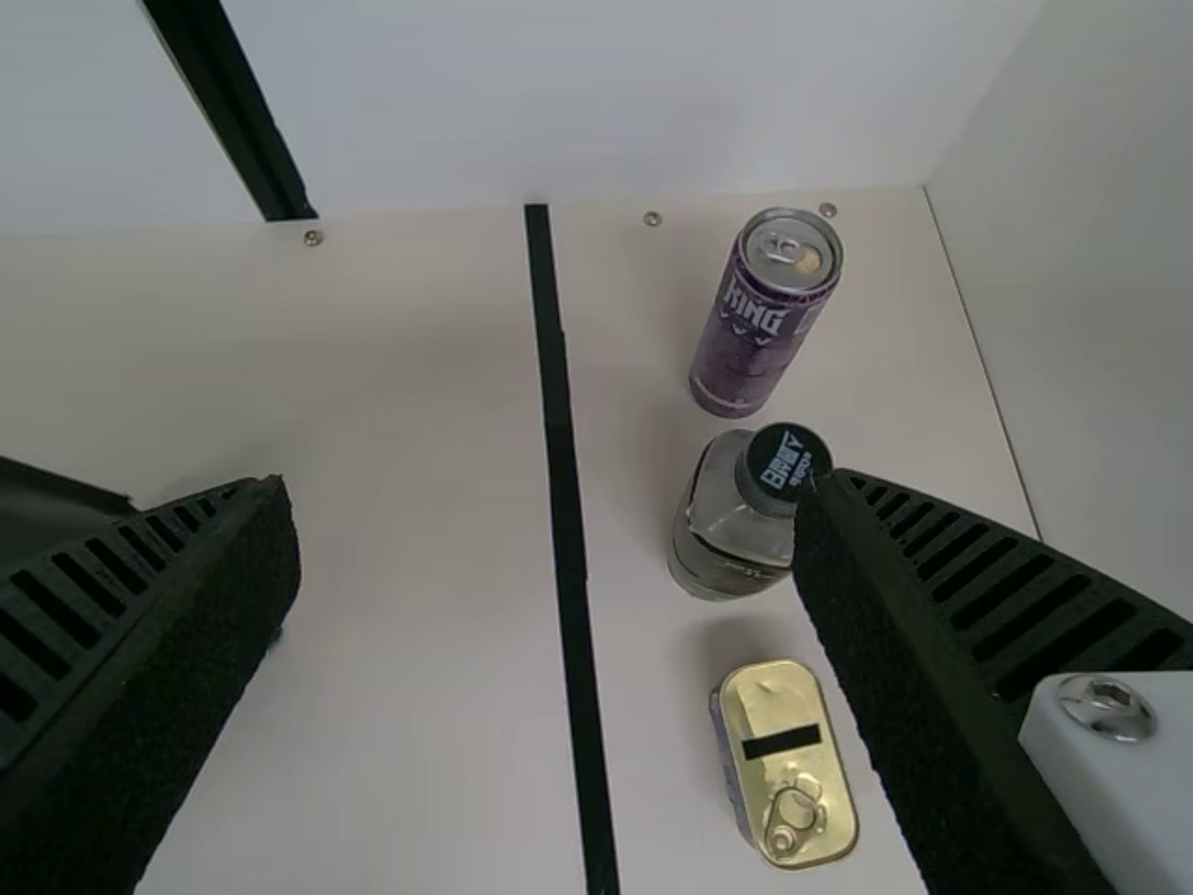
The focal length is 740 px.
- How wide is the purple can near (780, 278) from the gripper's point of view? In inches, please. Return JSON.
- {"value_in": 2.1}
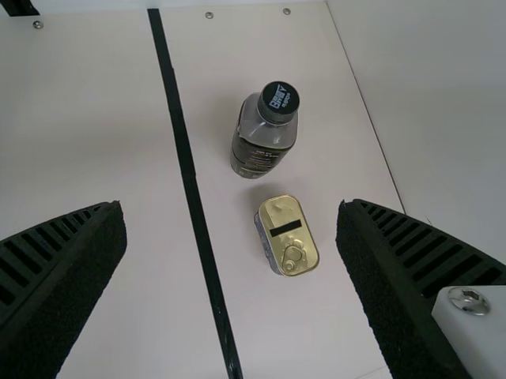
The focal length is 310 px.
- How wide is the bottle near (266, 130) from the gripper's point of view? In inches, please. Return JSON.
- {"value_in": 2.6}
